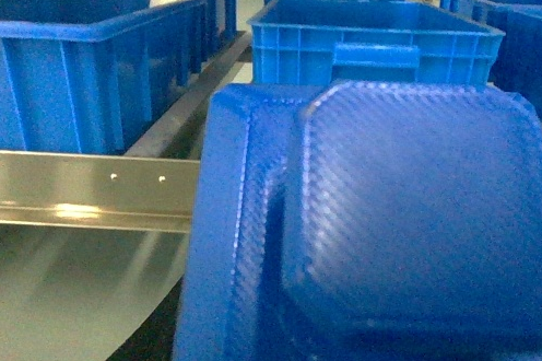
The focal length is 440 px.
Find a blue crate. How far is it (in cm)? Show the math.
Position in the image: (310, 41)
Edge pixels: (254, 41), (501, 41)
Size in pixels = 501 - 254 = 247 px
Actual size: about 30.5 cm
Distance from the camera = focal length * actual size / size in pixels = 440 * 30.5 / 247 = 54.3 cm
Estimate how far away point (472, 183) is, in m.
0.07
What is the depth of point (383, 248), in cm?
6.1
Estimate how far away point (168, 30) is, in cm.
69.1
